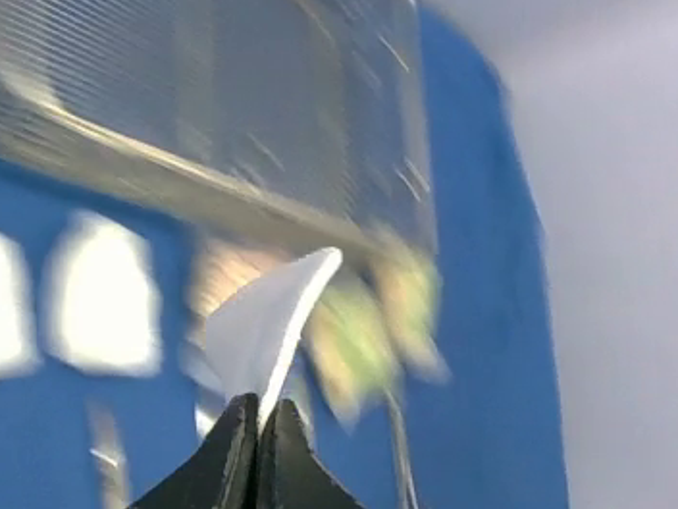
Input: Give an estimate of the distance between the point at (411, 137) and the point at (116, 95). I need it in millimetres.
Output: Looks like 249 mm.
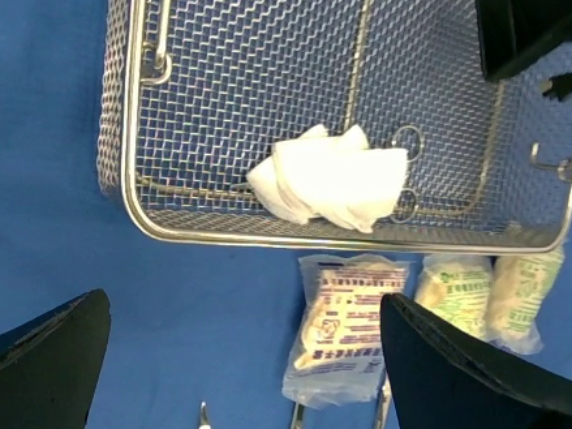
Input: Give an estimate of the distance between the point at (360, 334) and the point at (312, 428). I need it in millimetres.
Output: Looks like 90 mm.
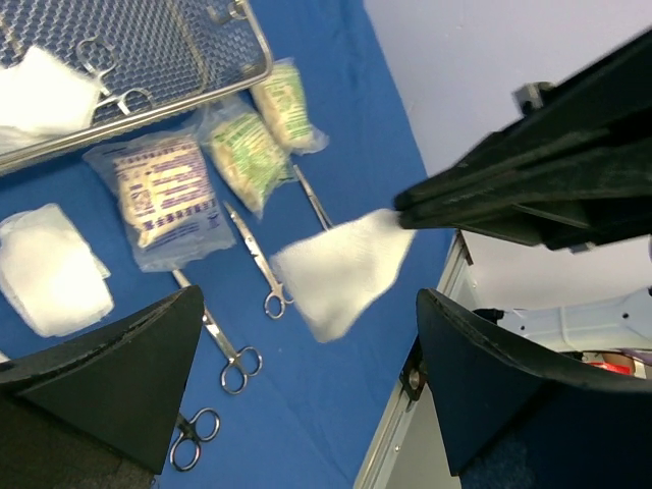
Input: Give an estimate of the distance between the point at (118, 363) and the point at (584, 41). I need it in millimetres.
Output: Looks like 768 mm.
